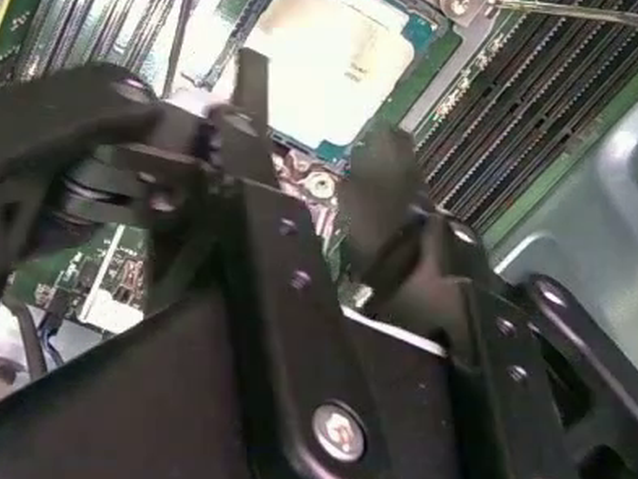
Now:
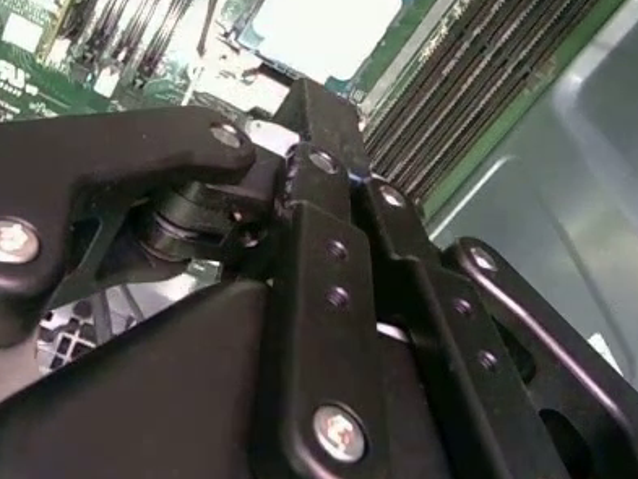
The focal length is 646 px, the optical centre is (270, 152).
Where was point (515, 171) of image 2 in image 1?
[546, 249]
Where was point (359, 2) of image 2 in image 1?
[361, 53]
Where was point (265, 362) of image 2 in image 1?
on the gripper
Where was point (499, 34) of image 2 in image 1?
[534, 90]
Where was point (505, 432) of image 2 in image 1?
on the gripper
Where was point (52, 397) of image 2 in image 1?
on the gripper
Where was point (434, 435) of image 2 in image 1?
on the gripper
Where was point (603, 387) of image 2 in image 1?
on the gripper
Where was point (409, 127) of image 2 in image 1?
hidden
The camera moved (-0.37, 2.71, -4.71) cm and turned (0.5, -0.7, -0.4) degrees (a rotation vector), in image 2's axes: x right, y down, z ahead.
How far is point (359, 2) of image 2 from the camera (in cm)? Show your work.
Same point in image 1: (361, 53)
Lens distortion: small
Without the rotation = (361, 53) rotated by (-0.5, 0.7, 0.4) degrees = (370, 59)
Parallax in y = 59 - 2 = 57 px
Pixels from centre = 59 - 152 = -93 px
Depth = (focal length * move down - pixels from centre * move ahead) / parallax = (646 * 2.71 - (-93) * (-4.71)) / 57 = (1750.66 - 438.03) / 57 = 1312.63 / 57 = 23.0 cm
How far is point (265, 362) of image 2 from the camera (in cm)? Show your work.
Same point in image 1: it moves with the camera, so can't triangulate
Estimated depth ≈ 7.5 cm
